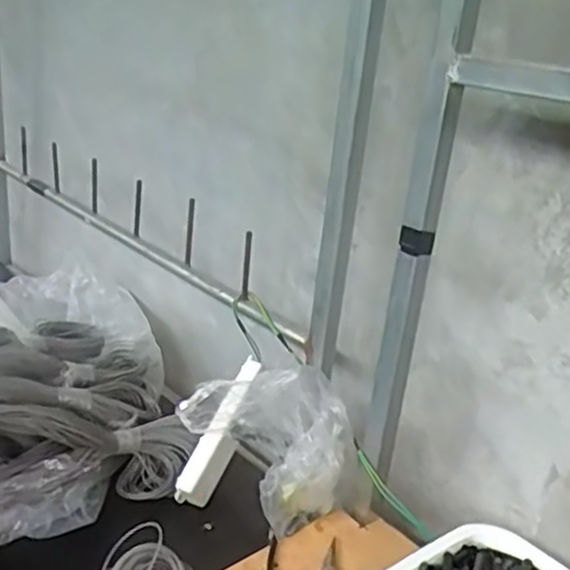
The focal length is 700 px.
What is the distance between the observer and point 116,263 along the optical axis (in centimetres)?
138.2

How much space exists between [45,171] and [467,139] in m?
1.00

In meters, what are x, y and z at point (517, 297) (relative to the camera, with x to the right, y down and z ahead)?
(0.237, 0.013, 0.719)

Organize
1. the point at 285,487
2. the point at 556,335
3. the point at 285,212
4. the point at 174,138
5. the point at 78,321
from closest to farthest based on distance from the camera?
1. the point at 556,335
2. the point at 285,487
3. the point at 285,212
4. the point at 78,321
5. the point at 174,138

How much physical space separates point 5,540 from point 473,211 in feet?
2.09

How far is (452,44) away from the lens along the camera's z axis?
60.9 cm

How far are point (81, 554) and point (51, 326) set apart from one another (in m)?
0.33

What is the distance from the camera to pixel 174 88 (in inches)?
45.76

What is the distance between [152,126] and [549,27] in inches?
27.97

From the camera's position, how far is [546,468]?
0.72 metres

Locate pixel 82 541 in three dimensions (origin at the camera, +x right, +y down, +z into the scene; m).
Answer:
(-0.243, 0.307, 0.835)

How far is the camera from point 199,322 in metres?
1.23

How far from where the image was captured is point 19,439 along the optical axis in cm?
83.8

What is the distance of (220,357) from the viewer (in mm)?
1255

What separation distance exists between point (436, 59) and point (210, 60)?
632 millimetres

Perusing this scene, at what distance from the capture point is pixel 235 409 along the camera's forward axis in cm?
90.1

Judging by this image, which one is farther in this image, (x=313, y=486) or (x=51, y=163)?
(x=51, y=163)

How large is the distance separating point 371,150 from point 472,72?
184mm

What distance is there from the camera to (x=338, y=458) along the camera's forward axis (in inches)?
30.96

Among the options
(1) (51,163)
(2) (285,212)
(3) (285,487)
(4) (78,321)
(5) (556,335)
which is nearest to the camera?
(5) (556,335)

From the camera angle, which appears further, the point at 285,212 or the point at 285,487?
the point at 285,212

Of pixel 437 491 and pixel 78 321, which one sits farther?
pixel 78 321

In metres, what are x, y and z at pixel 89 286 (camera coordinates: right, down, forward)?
(-0.301, 0.003, 1.074)
